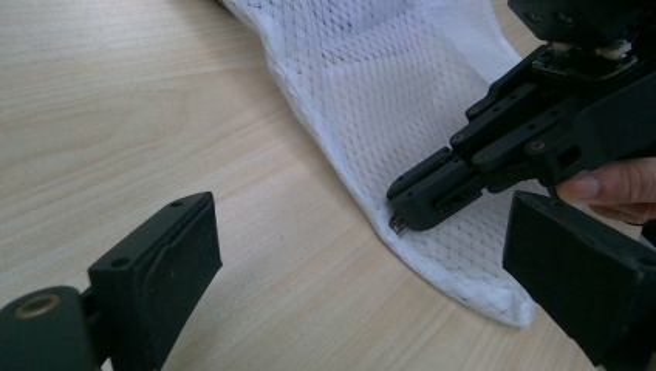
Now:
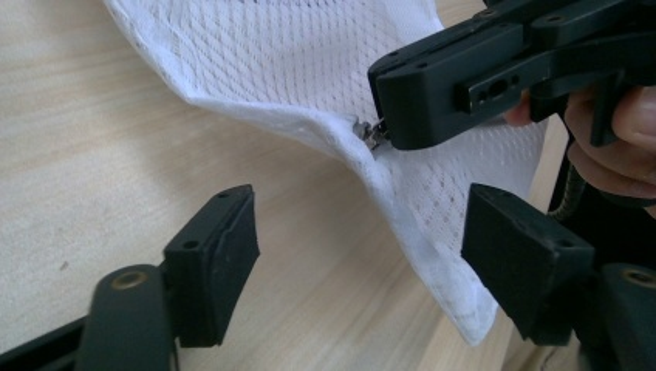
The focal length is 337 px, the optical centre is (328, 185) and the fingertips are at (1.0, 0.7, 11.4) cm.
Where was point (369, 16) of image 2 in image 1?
[441, 53]
